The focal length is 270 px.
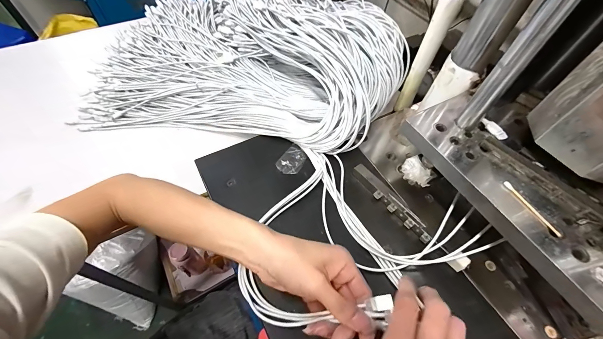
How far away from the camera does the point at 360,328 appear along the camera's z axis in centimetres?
26.1

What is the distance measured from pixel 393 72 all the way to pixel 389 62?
0.062ft

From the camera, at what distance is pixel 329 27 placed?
1.399 ft

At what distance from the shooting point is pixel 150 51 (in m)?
0.58

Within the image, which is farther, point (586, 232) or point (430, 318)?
point (586, 232)

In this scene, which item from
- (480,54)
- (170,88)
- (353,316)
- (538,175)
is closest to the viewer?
(353,316)

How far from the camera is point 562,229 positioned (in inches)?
10.84

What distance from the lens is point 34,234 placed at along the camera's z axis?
0.26m

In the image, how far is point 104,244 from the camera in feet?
2.90

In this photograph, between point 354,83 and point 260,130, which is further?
point 260,130

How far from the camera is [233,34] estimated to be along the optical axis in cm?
56.8

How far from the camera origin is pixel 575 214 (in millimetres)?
287

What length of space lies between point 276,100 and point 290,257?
1.020ft

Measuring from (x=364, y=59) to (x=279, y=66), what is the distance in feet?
0.78

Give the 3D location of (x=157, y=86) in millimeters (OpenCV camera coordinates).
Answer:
(-294, -170, 551)

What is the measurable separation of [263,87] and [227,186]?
0.660 ft

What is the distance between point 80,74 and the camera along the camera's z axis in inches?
22.99

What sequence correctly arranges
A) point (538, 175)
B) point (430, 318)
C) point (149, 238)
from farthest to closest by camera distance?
1. point (149, 238)
2. point (538, 175)
3. point (430, 318)

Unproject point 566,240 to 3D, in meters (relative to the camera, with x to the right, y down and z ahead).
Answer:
(0.265, 0.071, 0.271)

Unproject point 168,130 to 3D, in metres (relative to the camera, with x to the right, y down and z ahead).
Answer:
(-0.265, -0.078, 0.540)

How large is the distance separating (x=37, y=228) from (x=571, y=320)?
0.59 metres

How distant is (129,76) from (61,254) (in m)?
0.42

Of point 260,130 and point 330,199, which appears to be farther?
point 260,130
